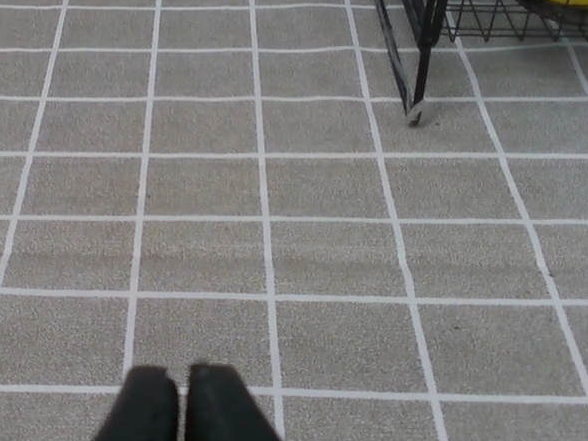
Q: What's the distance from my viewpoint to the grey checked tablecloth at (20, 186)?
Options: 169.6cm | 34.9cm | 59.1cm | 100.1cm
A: 34.9cm
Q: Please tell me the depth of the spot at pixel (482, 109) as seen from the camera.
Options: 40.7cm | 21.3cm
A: 40.7cm
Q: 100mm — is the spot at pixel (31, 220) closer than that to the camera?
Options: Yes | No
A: No
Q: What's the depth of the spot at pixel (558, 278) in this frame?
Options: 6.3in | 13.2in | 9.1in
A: 13.2in
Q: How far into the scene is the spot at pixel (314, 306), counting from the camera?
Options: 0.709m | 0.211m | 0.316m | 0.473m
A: 0.316m
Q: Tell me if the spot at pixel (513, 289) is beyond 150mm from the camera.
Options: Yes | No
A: Yes
